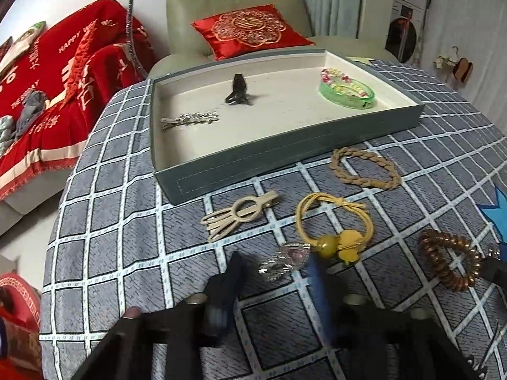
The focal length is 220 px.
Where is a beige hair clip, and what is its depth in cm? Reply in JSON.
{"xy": [222, 222], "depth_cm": 14.4}
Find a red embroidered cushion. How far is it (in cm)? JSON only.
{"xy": [232, 33], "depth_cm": 66.6}
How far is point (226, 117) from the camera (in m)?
0.218
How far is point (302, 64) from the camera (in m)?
0.317
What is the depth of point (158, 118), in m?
0.200
